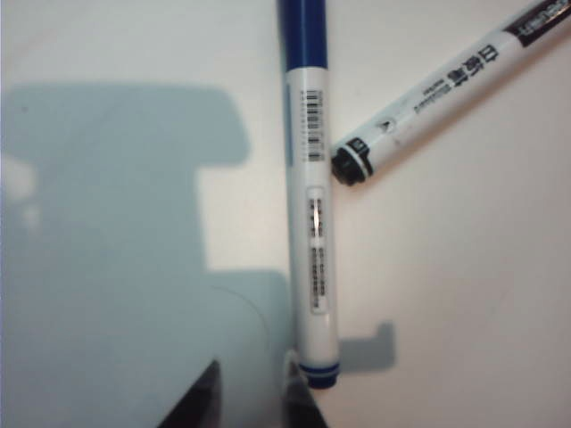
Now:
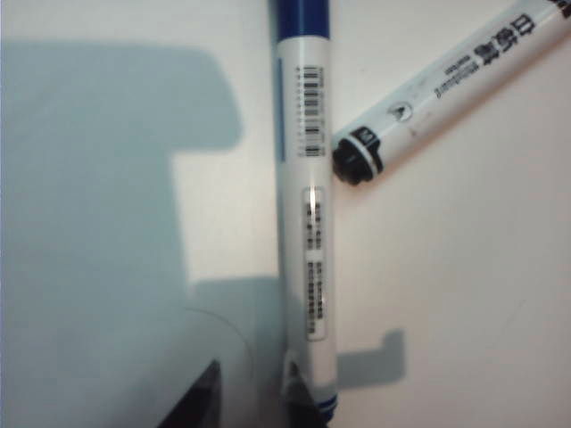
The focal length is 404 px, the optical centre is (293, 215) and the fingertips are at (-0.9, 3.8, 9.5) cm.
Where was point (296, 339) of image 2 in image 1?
[303, 313]
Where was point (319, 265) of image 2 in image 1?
[321, 250]
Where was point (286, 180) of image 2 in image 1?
[294, 180]
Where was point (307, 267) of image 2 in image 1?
[311, 251]
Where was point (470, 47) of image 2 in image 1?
[445, 72]
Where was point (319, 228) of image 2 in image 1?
[321, 219]
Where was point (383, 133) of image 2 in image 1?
[372, 142]
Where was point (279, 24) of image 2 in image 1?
[287, 58]
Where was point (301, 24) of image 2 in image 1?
[304, 58]
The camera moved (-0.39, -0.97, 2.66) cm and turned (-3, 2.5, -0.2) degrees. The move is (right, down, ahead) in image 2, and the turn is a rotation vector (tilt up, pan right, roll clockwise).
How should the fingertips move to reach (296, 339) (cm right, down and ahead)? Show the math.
Same point in image 1: (303, 313)
Lens distortion: small
Corrected for the turn = (303, 313) rotated by (3, -2.5, 0.2) degrees = (285, 291)
Shift in y = 291 − 339 = -48 px
Pixels from centre = 291 − 215 = 76 px
Depth = (focal length × move down − pixels from centre × move ahead) ÷ shift = (404 × (-0.97) − 76 × 2.66) ÷ (-48) = (-391.88 − 202.16) ÷ (-48) = -594.04 ÷ (-48) = 12.4 cm
Right of the camera = (x − centre x) × depth ÷ focal length = (296 − 293) × 12.4 ÷ 404 = 0.1 cm
Down from the camera = (y − centre y) × depth ÷ focal length = (339 − 215) × 12.4 ÷ 404 = 3.8 cm
From the fingertips = (right, down, depth) − fingertips = (0.1, 3.8, 12.4) − (-0.9, 3.8, 9.5) = (1.0, 0.0, 2.9) cm
Would the fingertips close on that exact spot? no
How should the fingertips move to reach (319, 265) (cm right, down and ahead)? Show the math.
Same point in image 1: (321, 250)
Lens distortion: small
Corrected for the turn = (321, 250) rotated by (3, -2.5, 0.2) degrees = (303, 229)
Shift in y = 229 − 265 = -36 px
Pixels from centre = 229 − 215 = 14 px
Depth = (focal length × move down − pixels from centre × move ahead) ÷ shift = (404 × (-0.97) − 14 × 2.66) ÷ (-36) = (-391.88 − 37.24) ÷ (-36) = -429.12 ÷ (-36) = 11.9 cm
Right of the camera = (x − centre x) × depth ÷ focal length = (319 − 293) × 11.9 ÷ 404 = 0.8 cm
Down from the camera = (y − centre y) × depth ÷ focal length = (265 − 215) × 11.9 ÷ 404 = 1.5 cm
From the fingertips = (right, down, depth) − fingertips = (0.8, 1.5, 11.9) − (-0.9, 3.8, 9.5) = (1.7, -2.3, 2.4) cm
Would the fingertips close on that exact spot? no
